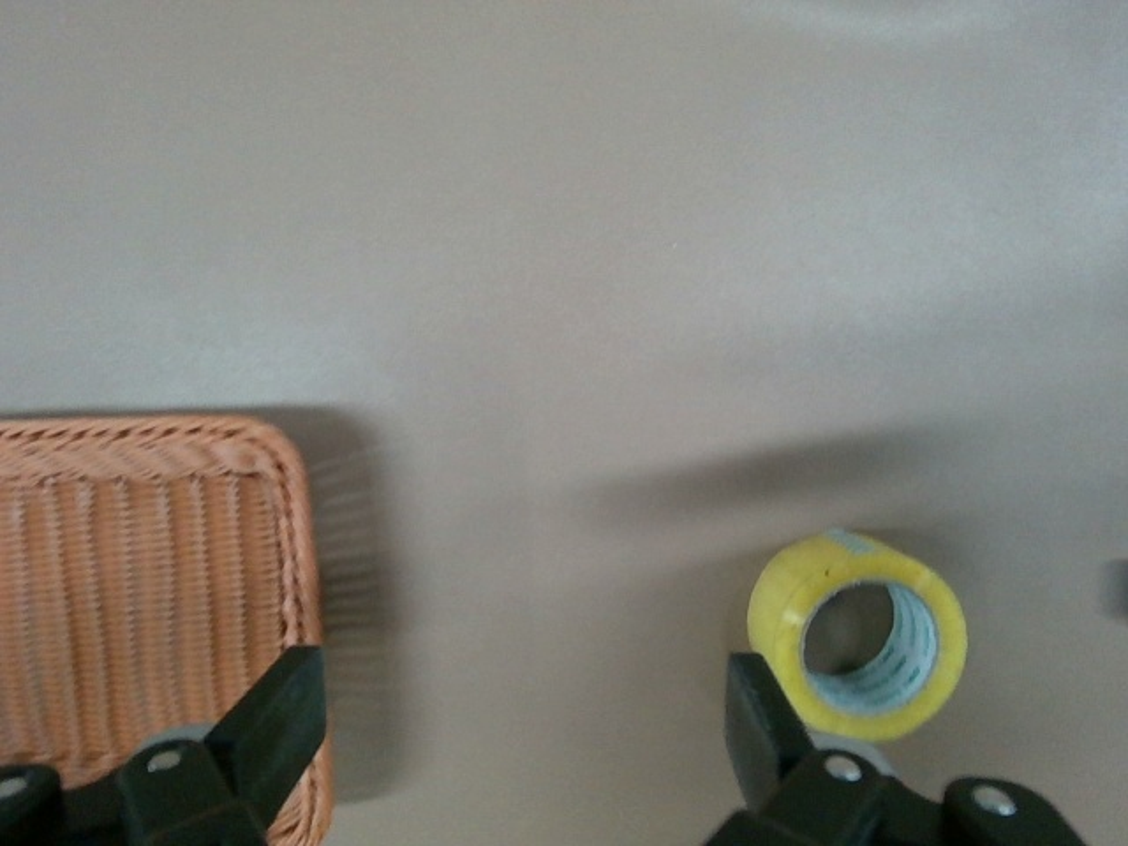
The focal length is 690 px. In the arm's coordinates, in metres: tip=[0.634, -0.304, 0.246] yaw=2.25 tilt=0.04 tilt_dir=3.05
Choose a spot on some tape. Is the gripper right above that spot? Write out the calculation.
Tape: at (878, 700)
Going straight down, the gripper lands at: (541, 510)
Gap right in the image ≈ 0.194 m
Gap up in the image ≈ -0.113 m
Image right, in the arm's axes = (cos(yaw), sin(yaw)) = (cos(2.25), sin(2.25)) = (-0.628, 0.778)
Image up, in the arm's axes = (-sin(yaw), cos(yaw)) = (-0.778, -0.628)
Move = gap right · image right + gap up · image up = 0.194 · (-0.628, 0.778) + (-0.113) · (-0.778, -0.628) = (-0.034, 0.222) m
New position = tip + move = (0.634, -0.304) + (-0.034, 0.222) = (0.600, -0.082) m
Distance to move = √((-0.034)² + 0.222²) = 0.225 m
Lined up (within 0.02 m)? 0.225 ≥ 0.02, so no
